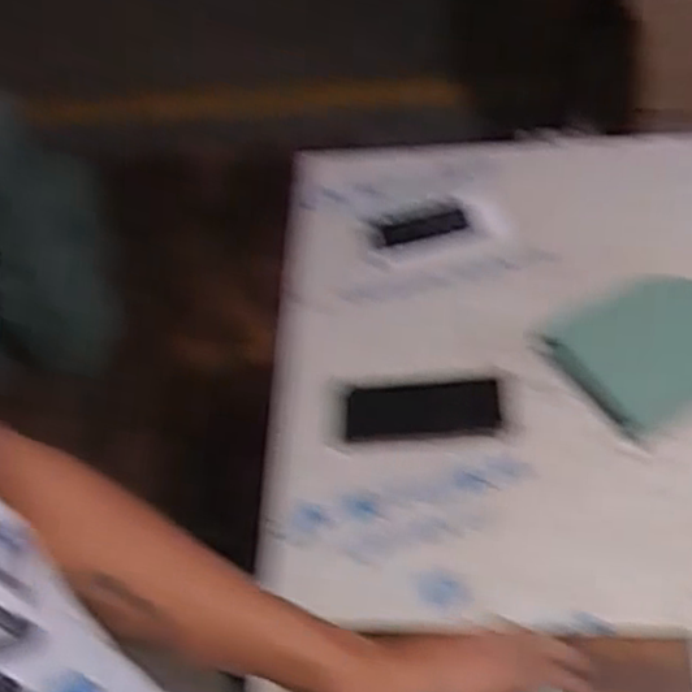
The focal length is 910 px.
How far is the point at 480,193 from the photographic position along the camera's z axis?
105.0 cm

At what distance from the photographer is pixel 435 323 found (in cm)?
92.1

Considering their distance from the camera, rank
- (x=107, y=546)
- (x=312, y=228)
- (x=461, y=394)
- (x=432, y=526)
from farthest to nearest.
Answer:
(x=312, y=228), (x=461, y=394), (x=432, y=526), (x=107, y=546)

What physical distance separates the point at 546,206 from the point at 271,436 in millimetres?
413

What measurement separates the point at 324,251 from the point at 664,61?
80.8 centimetres

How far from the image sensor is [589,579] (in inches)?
27.90

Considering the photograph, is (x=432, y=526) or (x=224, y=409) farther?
(x=224, y=409)

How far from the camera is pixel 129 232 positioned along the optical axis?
1.845m

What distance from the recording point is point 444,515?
0.773 metres

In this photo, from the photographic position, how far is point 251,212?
6.332ft

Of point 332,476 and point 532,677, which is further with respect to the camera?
point 332,476

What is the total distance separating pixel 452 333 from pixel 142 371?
857mm

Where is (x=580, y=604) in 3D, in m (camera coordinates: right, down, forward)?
(0.188, 0.207, 0.694)

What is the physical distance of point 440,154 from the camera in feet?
3.617

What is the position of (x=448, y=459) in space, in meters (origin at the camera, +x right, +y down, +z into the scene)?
(0.094, 0.104, 0.814)

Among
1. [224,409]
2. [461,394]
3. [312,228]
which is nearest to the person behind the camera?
[461,394]

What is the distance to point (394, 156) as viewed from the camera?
110.7cm

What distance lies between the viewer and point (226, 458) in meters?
1.518

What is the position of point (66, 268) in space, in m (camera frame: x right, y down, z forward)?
(-0.484, -0.126, 1.701)

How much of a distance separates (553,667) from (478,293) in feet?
1.530

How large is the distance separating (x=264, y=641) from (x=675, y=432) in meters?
0.465

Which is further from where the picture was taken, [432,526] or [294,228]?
[294,228]

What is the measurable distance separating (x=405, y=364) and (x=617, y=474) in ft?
0.753
